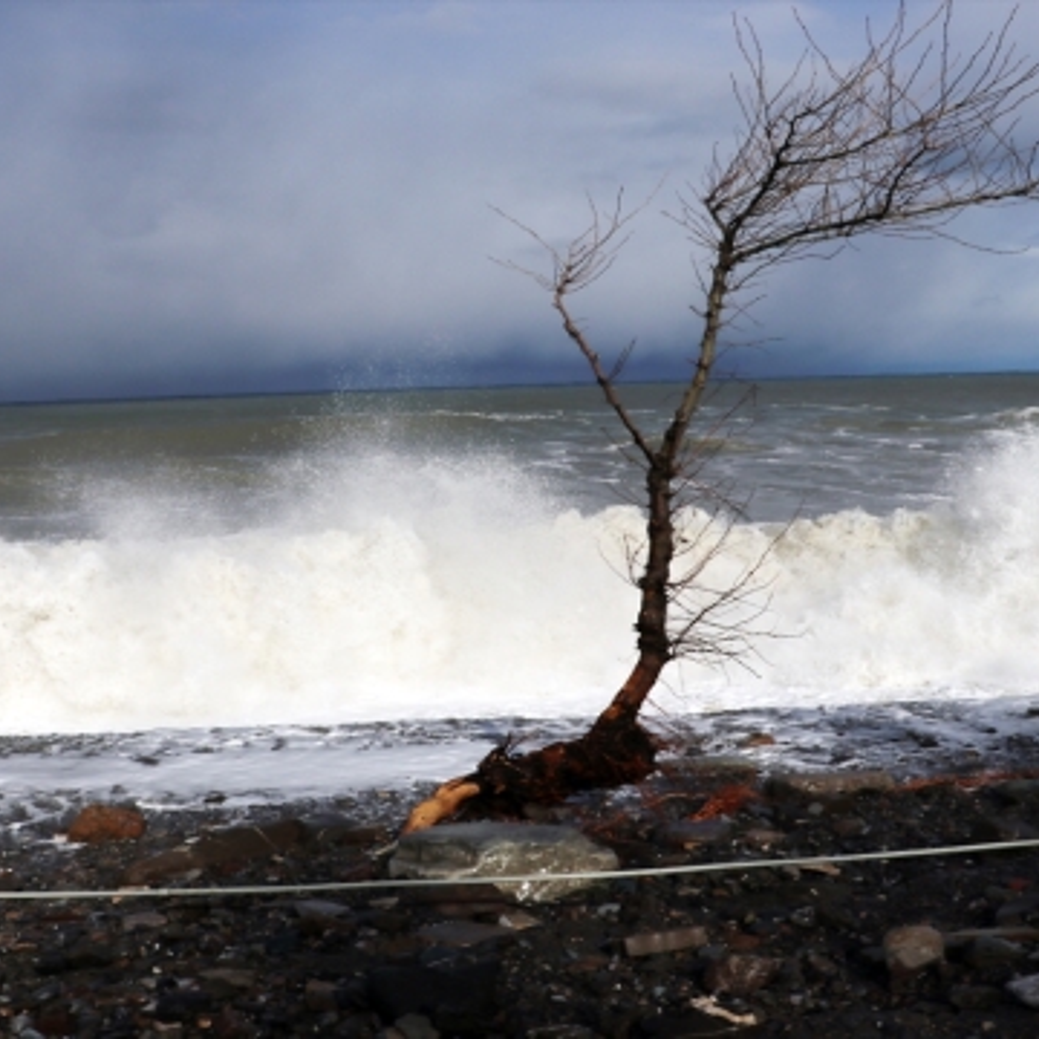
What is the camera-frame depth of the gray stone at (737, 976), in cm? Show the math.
Edge pixels: (704, 972), (776, 972)
Real span across the line of sight ≈ 21.5 cm
Apparent span = 776 - 704 = 72 px
Focal length ≈ 1420 px
Distance from the camera = focal length * real span / apparent span = 1420 * 21.5 / 72 = 424.0 cm
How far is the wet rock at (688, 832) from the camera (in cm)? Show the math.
Edge pixels: (654, 836), (731, 831)
Real span across the line of sight ≈ 30.9 cm
Apparent span = sqrt((731 - 654)^2 + (836 - 831)^2) = 77 px
Distance from the camera = focal length * real span / apparent span = 1420 * 30.9 / 77 = 569.8 cm
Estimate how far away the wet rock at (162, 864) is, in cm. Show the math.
Edge pixels: (124, 874), (197, 861)
Real span across the line of sight ≈ 29.0 cm
Apparent span = sqrt((197 - 124)^2 + (874 - 861)^2) = 74 px
Distance from the camera = focal length * real span / apparent span = 1420 * 29.0 / 74 = 556.5 cm
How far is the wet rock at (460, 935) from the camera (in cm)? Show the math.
Edge pixels: (417, 932), (515, 932)
Real span across the line of sight ≈ 32.2 cm
Apparent span = 515 - 417 = 98 px
Distance from the camera = focal length * real span / apparent span = 1420 * 32.2 / 98 = 466.6 cm
